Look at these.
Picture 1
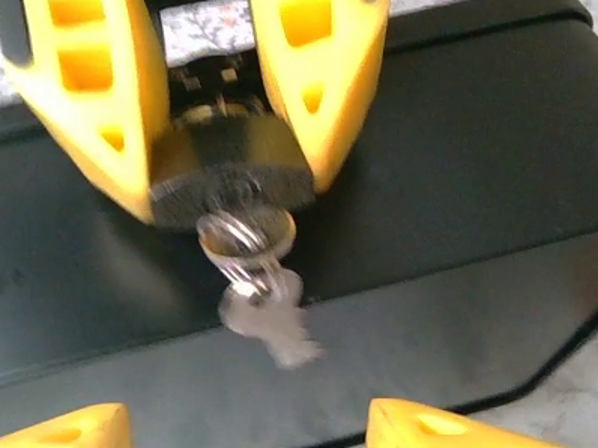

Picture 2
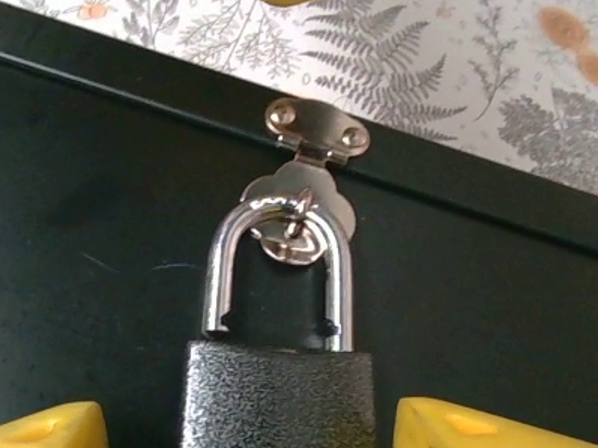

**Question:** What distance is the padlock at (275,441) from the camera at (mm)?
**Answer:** 90 mm

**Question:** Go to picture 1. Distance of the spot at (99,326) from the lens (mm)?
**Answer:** 138 mm

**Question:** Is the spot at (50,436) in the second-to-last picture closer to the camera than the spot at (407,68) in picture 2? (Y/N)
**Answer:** Y

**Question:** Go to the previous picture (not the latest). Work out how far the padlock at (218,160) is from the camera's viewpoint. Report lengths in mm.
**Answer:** 109 mm

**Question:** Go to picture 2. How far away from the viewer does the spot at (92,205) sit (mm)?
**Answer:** 116 mm

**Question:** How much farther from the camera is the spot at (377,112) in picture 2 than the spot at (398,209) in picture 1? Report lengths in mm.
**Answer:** 216 mm

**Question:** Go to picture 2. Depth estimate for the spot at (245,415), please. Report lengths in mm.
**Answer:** 91 mm

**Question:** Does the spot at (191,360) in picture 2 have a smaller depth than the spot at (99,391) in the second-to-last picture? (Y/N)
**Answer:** Y

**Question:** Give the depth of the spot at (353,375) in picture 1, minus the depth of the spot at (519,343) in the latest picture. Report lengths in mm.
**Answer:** 76 mm

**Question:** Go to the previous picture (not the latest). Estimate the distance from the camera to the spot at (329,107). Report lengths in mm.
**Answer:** 110 mm

